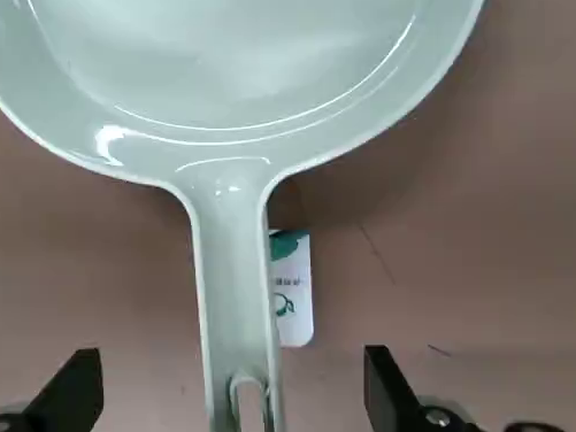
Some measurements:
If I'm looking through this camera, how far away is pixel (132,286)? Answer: Roughly 25.4 centimeters from the viewpoint.
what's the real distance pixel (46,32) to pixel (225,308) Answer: 16.2 centimeters or so.
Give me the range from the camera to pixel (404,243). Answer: It's 24.1 centimeters away.
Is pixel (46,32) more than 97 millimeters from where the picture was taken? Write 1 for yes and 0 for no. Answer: 1
